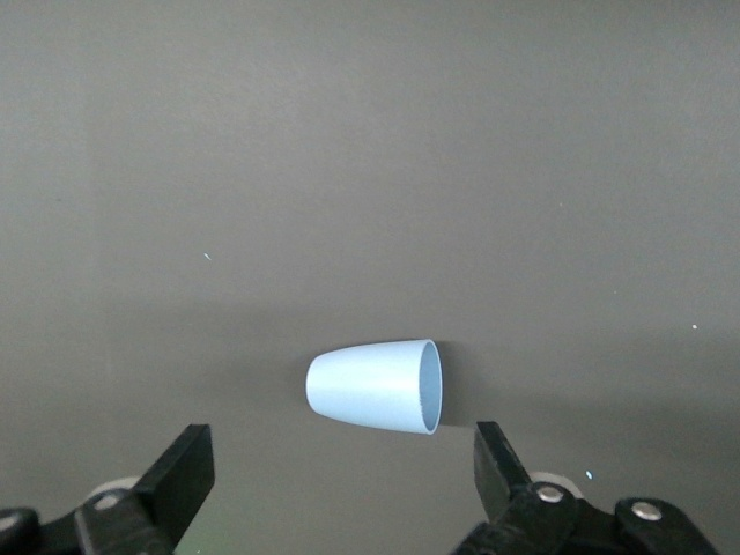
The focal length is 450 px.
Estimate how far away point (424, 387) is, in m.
0.392
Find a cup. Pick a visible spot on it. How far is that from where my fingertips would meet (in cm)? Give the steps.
Where the fingertips would meet: pixel (345, 451), depth ≈ 16.4 cm
Cup: pixel (384, 386), depth ≈ 35.5 cm
Ahead = object depth - fingertip depth = 35.5 - 16.4 = 19.1 cm
Right of the fingertips ≈ 1.9 cm
Down from the fingertips ≈ 2.0 cm
Distance = sqrt(ahead^2 + right^2 + down^2) = sqrt(19.1^2 + 1.9^2 + 2.0^2) = 19.3 cm
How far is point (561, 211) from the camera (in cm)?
36.3
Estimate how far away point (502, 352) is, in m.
0.395
